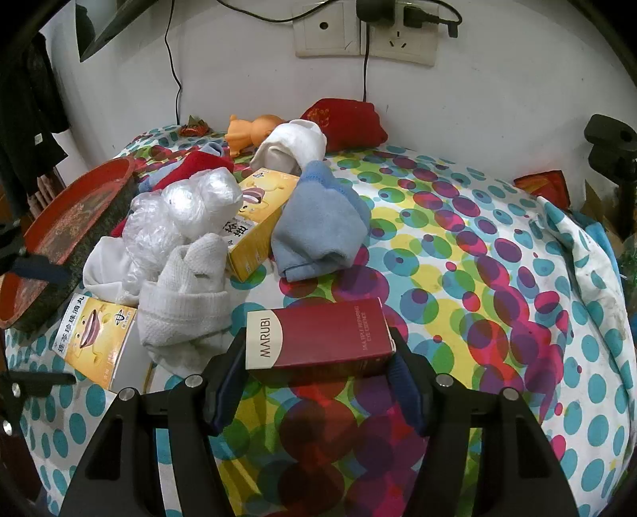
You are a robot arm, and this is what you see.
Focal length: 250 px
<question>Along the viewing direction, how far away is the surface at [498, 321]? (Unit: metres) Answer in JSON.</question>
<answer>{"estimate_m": 0.123}</answer>
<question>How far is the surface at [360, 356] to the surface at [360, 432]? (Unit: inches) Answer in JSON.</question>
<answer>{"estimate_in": 1.6}</answer>
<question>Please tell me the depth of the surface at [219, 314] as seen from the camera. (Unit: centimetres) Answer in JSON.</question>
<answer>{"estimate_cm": 11.2}</answer>
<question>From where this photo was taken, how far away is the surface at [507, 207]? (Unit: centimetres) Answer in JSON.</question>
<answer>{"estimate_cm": 19.5}</answer>
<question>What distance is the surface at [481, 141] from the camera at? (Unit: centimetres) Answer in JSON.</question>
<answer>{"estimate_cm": 21.4}</answer>
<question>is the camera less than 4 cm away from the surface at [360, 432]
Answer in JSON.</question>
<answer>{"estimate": false}</answer>
